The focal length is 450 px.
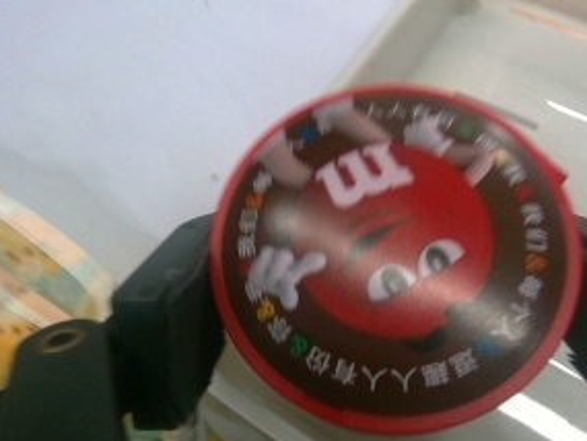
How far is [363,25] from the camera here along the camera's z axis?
20.2cm

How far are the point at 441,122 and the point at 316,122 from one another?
0.021 metres

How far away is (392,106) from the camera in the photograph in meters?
0.073

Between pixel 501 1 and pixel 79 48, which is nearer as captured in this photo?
pixel 501 1

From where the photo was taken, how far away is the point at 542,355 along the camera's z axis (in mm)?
57

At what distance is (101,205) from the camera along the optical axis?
0.603 ft

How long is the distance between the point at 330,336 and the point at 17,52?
23.7cm

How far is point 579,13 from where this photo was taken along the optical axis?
0.177 m

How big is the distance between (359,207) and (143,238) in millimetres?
126

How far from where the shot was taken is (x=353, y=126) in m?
0.073

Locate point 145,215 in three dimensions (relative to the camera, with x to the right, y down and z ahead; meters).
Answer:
(-0.056, -0.002, 0.178)

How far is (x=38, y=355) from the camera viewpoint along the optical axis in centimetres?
6.5

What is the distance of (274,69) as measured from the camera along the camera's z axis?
19.9cm

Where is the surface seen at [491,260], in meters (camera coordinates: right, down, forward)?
(0.029, 0.006, 0.062)

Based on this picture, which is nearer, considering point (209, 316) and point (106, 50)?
point (209, 316)

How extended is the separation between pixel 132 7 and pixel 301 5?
3.35 inches

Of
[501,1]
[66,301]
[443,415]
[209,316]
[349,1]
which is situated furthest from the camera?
[349,1]

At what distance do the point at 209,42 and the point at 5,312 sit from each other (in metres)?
0.139

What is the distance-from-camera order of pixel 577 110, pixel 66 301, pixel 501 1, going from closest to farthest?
pixel 66 301
pixel 577 110
pixel 501 1

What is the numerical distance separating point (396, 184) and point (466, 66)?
13.7 cm

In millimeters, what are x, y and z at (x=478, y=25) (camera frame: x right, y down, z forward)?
(81, -86, 187)

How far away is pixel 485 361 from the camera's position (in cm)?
5.8

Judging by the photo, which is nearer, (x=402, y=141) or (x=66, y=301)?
(x=402, y=141)
